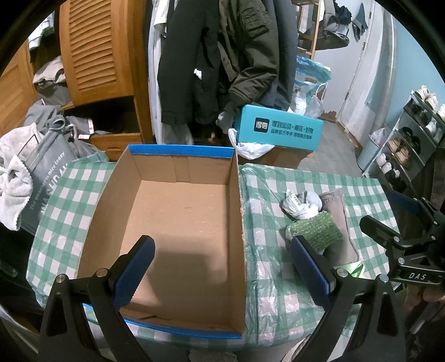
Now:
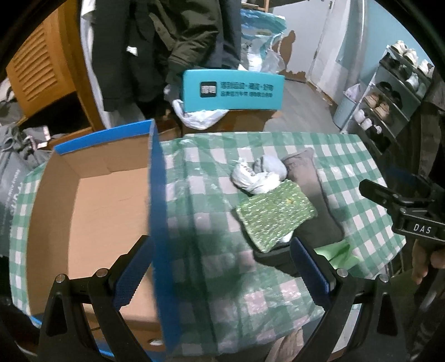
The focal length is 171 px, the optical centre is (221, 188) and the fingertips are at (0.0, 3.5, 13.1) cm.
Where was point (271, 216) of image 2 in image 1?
[312, 236]
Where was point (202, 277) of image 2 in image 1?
[256, 278]
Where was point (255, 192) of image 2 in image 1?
[299, 218]
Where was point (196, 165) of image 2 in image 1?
[255, 190]
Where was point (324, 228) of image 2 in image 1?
[344, 252]
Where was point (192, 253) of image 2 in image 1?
[250, 258]
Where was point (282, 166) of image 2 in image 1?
[319, 200]
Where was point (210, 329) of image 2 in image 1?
[256, 321]
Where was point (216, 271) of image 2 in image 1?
[266, 275]
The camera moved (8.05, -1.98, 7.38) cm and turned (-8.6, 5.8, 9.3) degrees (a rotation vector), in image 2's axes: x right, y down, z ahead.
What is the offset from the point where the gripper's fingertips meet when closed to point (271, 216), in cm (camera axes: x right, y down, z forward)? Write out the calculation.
In image 1: (312, 236)
Lens distortion: too large to triangulate
Depth ≈ 23.1 cm
Right of the camera ≈ 7.1 cm
Down from the camera ≈ 4.0 cm
From the fingertips = (right, down, depth) - fingertips = (7.1, 4.0, 23.1) - (0.0, 3.5, 13.1) = (7.1, 0.5, 10.0) cm
Between the fingers? no
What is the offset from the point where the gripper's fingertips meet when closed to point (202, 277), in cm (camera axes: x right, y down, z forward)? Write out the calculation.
In image 1: (256, 278)
Lens distortion: too large to triangulate
Depth ≈ 21.8 cm
Right of the camera ≈ -2.7 cm
Down from the camera ≈ 12.6 cm
From the fingertips = (right, down, depth) - fingertips = (-2.7, 12.6, 21.8) - (0.0, 3.5, 13.1) = (-2.7, 9.1, 8.7) cm
Between the fingers? no
